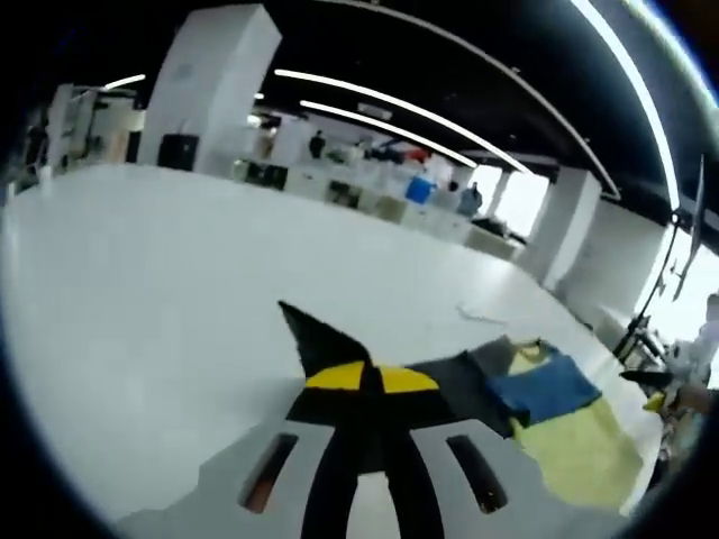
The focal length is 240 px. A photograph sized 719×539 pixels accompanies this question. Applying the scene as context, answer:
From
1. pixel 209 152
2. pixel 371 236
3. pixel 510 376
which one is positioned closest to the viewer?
pixel 510 376

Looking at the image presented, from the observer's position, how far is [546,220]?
3645 millimetres

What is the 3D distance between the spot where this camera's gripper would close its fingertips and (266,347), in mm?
145

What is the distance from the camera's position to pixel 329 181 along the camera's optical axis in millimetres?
2112

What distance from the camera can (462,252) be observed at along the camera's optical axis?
0.939 meters

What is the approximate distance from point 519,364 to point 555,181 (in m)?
5.136

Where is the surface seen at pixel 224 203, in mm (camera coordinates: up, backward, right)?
(163, -556, -397)

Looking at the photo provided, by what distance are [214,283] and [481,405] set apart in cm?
37.3

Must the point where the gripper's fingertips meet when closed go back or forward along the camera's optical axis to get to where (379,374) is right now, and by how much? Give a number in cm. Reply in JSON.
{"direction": "back", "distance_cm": 2.3}

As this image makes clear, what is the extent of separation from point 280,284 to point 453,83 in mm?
4143

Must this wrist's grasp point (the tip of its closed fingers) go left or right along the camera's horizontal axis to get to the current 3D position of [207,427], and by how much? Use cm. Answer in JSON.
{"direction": "left", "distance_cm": 12.0}

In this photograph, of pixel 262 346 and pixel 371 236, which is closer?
pixel 262 346

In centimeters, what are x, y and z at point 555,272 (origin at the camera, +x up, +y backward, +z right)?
(-16.4, -335.3, 338.7)

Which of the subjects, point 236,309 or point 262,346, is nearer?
point 262,346

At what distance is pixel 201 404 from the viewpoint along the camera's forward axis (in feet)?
0.431

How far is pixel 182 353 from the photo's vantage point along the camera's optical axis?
0.163m

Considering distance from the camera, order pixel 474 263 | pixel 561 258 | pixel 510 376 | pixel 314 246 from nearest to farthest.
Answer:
pixel 510 376 → pixel 314 246 → pixel 474 263 → pixel 561 258

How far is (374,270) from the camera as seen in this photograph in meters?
0.488

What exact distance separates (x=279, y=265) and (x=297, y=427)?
13.53 inches

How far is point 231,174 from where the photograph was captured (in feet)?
7.864

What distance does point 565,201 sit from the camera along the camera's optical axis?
321.4 centimetres

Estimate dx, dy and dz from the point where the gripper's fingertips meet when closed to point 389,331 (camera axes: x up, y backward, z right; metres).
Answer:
(-0.043, -0.192, 0.031)

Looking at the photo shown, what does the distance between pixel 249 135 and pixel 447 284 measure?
7.247 feet

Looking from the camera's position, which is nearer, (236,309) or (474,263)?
(236,309)

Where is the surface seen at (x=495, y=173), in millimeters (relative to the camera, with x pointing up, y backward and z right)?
(2322, -5239, 3294)

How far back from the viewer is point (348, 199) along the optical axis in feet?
15.441

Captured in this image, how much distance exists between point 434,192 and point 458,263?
3457 millimetres
